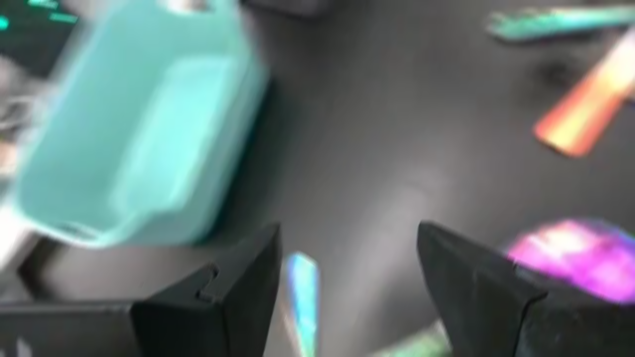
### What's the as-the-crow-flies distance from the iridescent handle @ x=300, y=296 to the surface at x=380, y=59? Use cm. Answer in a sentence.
It's about 19.4 cm.

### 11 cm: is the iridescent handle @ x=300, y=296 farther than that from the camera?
Yes

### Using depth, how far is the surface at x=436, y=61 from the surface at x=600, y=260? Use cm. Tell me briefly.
roughly 16.6 cm

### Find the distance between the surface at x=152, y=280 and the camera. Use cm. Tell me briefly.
Approximately 26.3 cm.

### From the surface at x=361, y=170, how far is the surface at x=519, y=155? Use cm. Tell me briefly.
About 10.2 cm, straight-line.

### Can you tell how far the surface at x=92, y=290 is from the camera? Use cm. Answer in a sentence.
It's about 28.3 cm away.

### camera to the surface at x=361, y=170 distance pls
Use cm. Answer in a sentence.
The surface at x=361, y=170 sits about 23.5 cm away.

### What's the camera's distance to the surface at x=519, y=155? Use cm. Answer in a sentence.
It's 20.2 cm away.

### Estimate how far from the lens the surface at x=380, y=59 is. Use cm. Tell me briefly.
Roughly 26.1 cm from the viewpoint.

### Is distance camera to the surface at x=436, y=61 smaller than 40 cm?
Yes

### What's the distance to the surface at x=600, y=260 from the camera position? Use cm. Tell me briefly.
Around 14.7 cm.

